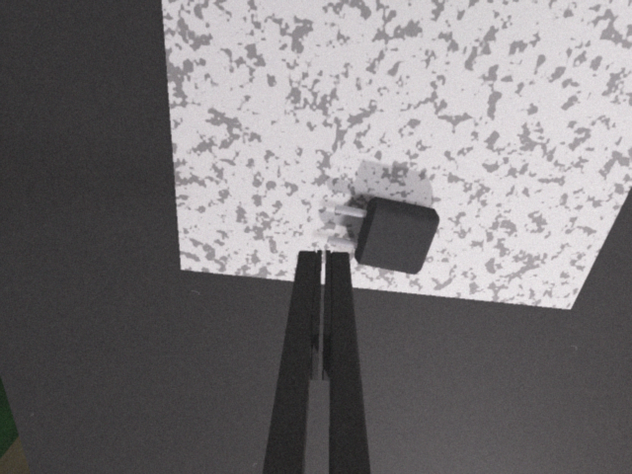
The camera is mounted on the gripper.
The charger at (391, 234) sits 7.9in from the camera.
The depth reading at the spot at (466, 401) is 10.8in.
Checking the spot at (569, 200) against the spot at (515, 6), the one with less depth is the spot at (515, 6).
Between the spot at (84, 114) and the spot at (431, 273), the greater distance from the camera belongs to the spot at (431, 273).
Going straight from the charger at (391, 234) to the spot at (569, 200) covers 3.8in.
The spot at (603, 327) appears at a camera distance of 9.5in.
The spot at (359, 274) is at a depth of 9.0in.
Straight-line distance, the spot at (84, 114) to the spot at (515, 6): 8.2in.
